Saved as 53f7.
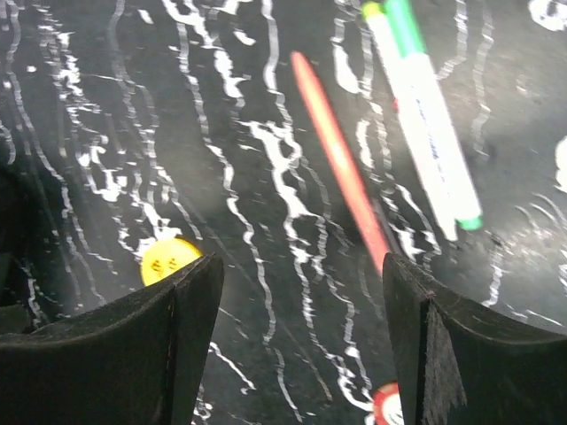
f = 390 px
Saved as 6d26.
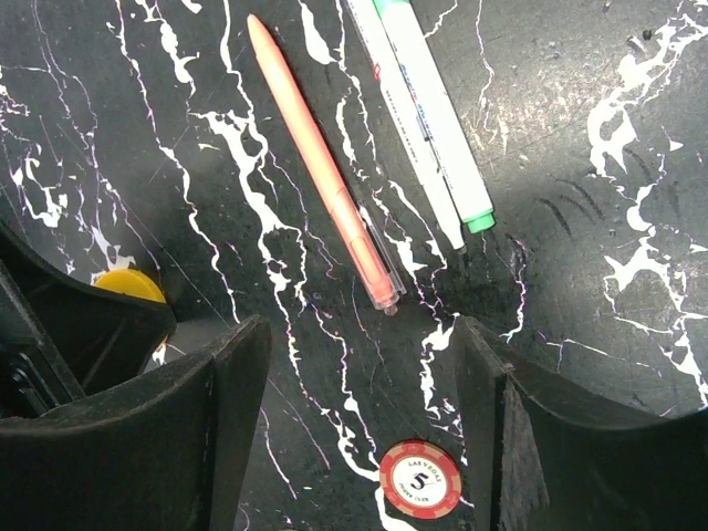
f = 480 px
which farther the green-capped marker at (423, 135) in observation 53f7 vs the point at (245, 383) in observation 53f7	the point at (245, 383) in observation 53f7
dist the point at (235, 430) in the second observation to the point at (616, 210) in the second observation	153 millimeters
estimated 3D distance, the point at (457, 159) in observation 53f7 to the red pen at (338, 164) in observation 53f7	62 millimeters
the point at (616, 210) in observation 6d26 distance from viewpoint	175 millimeters
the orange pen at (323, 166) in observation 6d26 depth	205 millimeters
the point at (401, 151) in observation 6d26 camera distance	201 millimeters
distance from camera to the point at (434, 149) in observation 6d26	189 millimeters
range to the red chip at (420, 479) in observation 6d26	224 millimeters
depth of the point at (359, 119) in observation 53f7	210 millimeters
